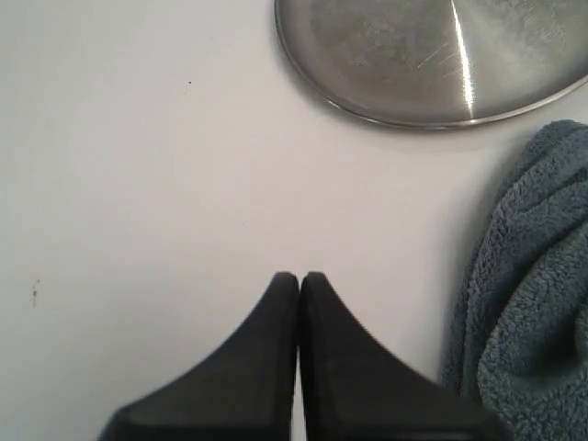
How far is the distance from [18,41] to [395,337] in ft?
1.465

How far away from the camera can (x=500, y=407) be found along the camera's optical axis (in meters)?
0.178

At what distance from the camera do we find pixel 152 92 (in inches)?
14.90

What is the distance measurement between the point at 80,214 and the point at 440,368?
0.281 meters

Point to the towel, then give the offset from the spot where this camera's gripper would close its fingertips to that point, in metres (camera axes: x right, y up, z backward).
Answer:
(528, 294), offset (0.102, -0.007, -0.081)

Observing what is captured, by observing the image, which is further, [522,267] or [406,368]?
[522,267]

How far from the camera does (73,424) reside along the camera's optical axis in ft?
0.984

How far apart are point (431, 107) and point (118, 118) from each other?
0.817ft

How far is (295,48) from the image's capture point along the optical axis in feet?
1.128

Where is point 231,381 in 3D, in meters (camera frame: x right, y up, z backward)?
(-0.009, -0.026, -0.066)

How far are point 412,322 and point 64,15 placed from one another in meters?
0.425

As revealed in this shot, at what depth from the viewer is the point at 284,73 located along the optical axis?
346mm

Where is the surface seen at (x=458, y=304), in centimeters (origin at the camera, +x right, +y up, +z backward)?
(8.8, -5.4, -24.2)

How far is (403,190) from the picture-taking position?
0.948 ft

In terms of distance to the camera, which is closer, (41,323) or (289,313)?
(289,313)

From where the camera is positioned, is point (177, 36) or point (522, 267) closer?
point (522, 267)

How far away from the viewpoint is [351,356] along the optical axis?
0.248ft

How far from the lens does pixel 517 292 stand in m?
0.206

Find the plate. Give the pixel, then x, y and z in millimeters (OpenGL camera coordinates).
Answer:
(413, 55), at (85, 103, -320)
